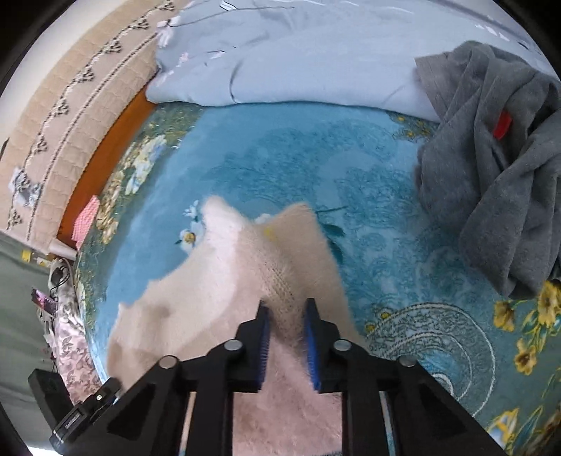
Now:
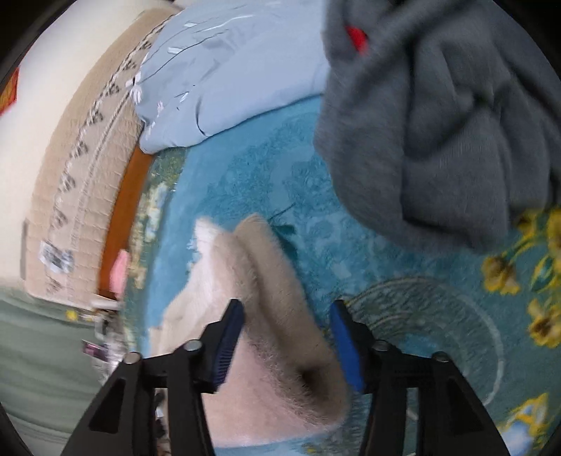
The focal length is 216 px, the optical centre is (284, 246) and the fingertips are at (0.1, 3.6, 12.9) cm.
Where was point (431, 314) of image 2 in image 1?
[454, 336]
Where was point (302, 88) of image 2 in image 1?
[372, 98]
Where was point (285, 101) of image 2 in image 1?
[347, 102]
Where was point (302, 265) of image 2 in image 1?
[346, 270]
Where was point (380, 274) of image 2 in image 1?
[422, 295]
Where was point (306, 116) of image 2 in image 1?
[367, 125]
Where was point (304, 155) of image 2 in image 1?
[362, 162]
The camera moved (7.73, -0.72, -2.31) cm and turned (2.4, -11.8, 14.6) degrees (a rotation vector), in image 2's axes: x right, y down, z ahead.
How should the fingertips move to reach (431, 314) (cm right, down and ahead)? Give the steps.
Match in image 1: (454, 336)
Lens distortion: too large to triangulate
Estimated depth: about 11.0 cm
Right of the camera: about 9.4 cm
Down from the camera: about 4.3 cm
From the fingertips = (right, down, depth) - fingertips = (9.4, 4.3, 11.0) - (0.1, 3.6, 12.9) = (9.3, 0.7, -1.9) cm
If I closed now, would that point be between the fingertips? no
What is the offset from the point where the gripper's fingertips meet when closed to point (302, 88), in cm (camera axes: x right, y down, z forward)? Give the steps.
Match in image 1: (372, 98)
Lens distortion: too large to triangulate
Estimated depth: about 21.3 cm
Right of the camera: about 2.2 cm
Down from the camera: about -19.5 cm
From the fingertips = (right, down, depth) - fingertips = (2.2, -19.5, 21.3) - (0.1, 3.6, 12.9) = (2.1, -23.1, 8.4) cm
If I closed now, would that point be between the fingertips? no
